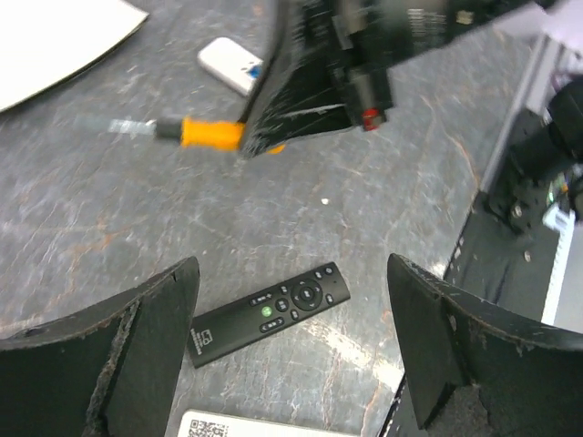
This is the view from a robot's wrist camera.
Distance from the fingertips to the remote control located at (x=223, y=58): 13 in.
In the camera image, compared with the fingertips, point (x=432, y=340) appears lower.
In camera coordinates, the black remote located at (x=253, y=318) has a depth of 12 in.
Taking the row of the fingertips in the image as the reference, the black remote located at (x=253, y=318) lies below it.
